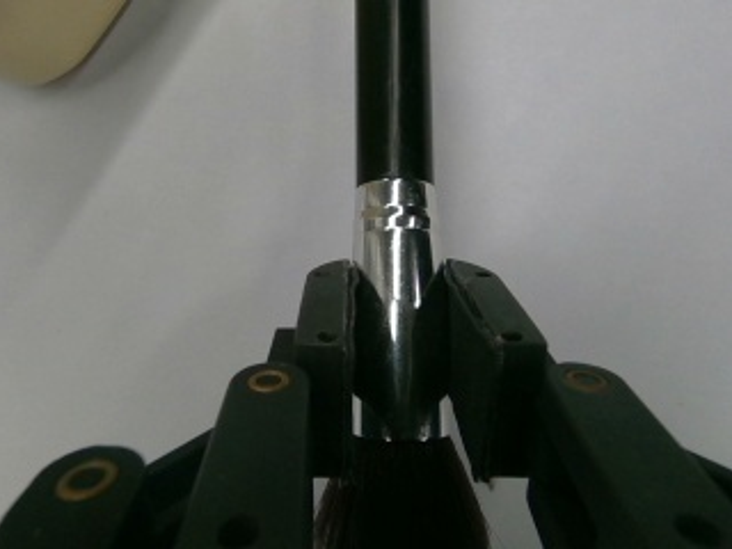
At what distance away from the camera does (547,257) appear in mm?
135

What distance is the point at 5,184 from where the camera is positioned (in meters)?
0.151

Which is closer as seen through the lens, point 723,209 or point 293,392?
point 293,392

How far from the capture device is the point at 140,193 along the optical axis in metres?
0.147

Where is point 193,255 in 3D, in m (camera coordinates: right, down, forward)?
(-0.050, -0.006, 0.143)

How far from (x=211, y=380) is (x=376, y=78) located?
93 mm

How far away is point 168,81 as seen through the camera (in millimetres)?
150

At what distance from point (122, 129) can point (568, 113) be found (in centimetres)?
13.2

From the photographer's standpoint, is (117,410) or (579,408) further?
(117,410)

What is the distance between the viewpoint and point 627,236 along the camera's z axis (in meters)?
0.134

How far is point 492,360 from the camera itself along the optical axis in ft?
0.233

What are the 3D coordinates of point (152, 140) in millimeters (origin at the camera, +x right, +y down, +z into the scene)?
(-65, -41, 149)

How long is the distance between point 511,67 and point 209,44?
91 mm

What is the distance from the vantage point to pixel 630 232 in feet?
0.441

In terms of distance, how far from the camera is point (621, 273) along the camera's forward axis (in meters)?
0.133

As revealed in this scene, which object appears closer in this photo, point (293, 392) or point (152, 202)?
point (293, 392)

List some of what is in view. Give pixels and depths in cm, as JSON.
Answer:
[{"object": "black handle", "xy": [394, 78], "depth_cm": 8.8}]

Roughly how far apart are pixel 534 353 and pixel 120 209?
0.418 ft
